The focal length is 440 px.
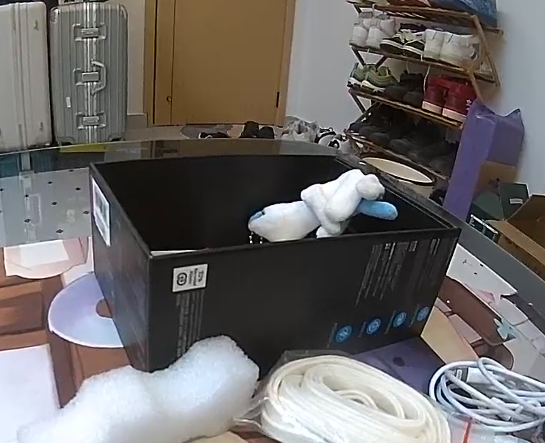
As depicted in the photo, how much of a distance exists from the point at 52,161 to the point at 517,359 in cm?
52.0

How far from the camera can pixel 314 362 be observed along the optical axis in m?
0.189

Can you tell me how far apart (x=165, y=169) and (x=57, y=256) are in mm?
101

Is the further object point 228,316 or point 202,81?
point 202,81

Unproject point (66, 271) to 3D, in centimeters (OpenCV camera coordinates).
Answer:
(-13.1, 2.9, 25.8)

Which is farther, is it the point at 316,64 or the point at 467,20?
the point at 316,64

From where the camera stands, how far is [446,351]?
25.5 centimetres

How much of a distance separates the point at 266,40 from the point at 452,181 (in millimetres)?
1623

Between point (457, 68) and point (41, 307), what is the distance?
1.647m

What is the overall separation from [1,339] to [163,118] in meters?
2.515

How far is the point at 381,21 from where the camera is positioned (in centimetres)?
176.0

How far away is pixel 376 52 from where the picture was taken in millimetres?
1825

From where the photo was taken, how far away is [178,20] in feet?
7.701

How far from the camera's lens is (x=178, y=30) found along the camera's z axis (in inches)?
93.40

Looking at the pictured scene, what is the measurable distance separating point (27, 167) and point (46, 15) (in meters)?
1.576

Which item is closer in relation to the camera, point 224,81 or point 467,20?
point 467,20

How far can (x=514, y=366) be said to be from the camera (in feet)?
0.838

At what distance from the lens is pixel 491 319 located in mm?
304

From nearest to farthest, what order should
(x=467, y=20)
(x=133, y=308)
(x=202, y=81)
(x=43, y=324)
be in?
(x=133, y=308), (x=43, y=324), (x=467, y=20), (x=202, y=81)

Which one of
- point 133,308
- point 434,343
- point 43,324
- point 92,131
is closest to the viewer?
point 133,308

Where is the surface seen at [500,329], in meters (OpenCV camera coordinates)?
(0.176, 0.068, 0.295)

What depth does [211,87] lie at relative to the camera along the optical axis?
2.631 meters

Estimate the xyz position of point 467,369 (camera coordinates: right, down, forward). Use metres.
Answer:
(0.109, 0.071, 0.213)
